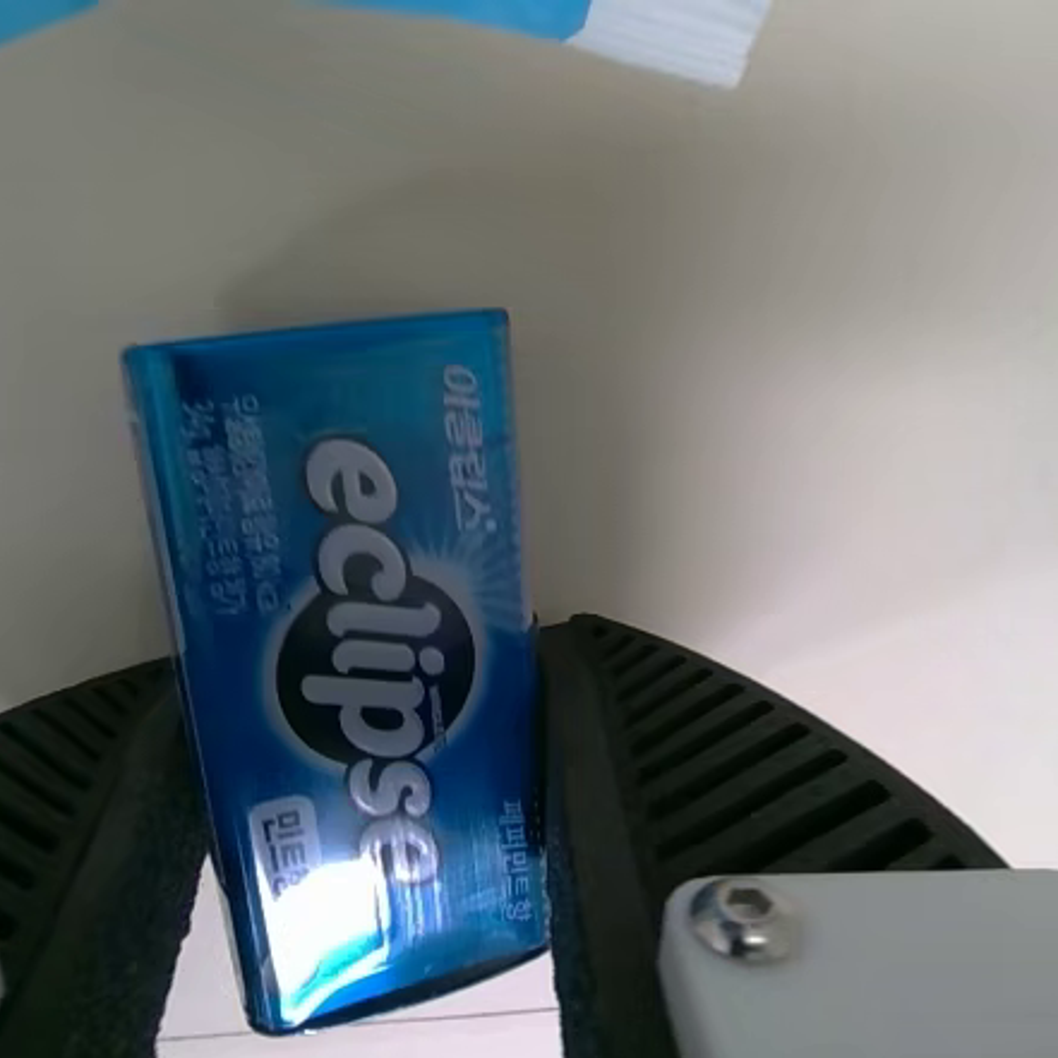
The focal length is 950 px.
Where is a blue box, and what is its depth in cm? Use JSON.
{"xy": [329, 469], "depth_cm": 9.0}
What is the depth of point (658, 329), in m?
0.117
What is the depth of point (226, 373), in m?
0.086
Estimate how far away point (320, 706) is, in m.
0.095
